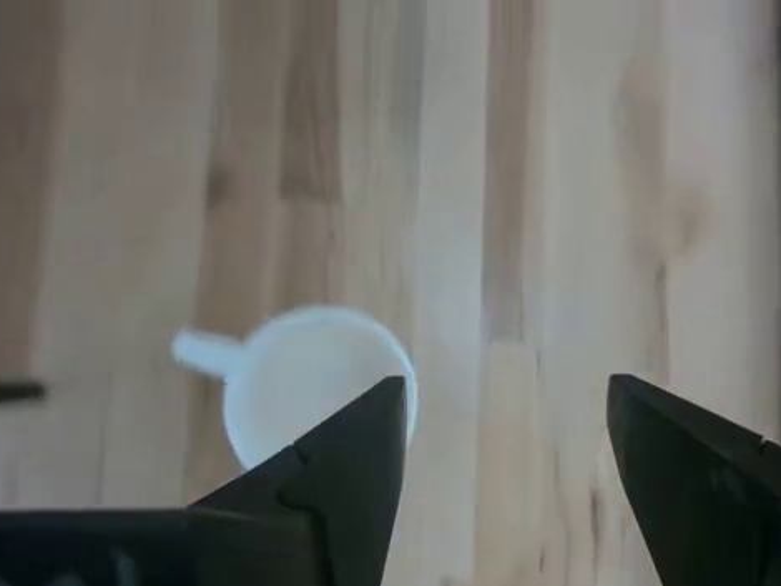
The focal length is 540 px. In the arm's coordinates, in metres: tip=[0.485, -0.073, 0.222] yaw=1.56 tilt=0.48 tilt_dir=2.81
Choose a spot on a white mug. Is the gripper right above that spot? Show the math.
White mug: at (323, 351)
Going straight down, the gripper lands at: (411, 364)
Offset right in the image: about -0.047 m
Offset up in the image: about 0.007 m
Image right, in the arm's axes = (cos(yaw), sin(yaw)) = (cos(1.56), sin(1.56)) = (0.011, 1.000)
Image up, in the arm's axes = (-sin(yaw), cos(yaw)) = (-1.000, 0.011)
Move = offset right * image right + offset up * image up = -0.047 * (0.011, 1.000) + 0.007 * (-1.000, 0.011) = (-0.008, -0.047) m
New position = tip + move = (0.485, -0.073) + (-0.008, -0.047) = (0.477, -0.120) m
Distance to move = sqrt((-0.008)^2 + (-0.047)^2) = 0.048 m
Lined up (within 0.02 m)? 0.048 >= 0.02, so no
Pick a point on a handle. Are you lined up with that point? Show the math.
Handle: at (208, 351)
Going straight down, the gripper lands at: (411, 364)
Offset right in the image: about -0.101 m
Offset up in the image: about 0.007 m
Image right, in the arm's axes = (cos(yaw), sin(yaw)) = (cos(1.56), sin(1.56)) = (0.011, 1.000)
Image up, in the arm's axes = (-sin(yaw), cos(yaw)) = (-1.000, 0.011)
Move = offset right * image right + offset up * image up = -0.101 * (0.011, 1.000) + 0.007 * (-1.000, 0.011) = (-0.008, -0.101) m
New position = tip + move = (0.485, -0.073) + (-0.008, -0.101) = (0.477, -0.174) m
Distance to move = sqrt((-0.008)^2 + (-0.101)^2) = 0.101 m
Lined up (within 0.02 m)? 0.101 >= 0.02, so no
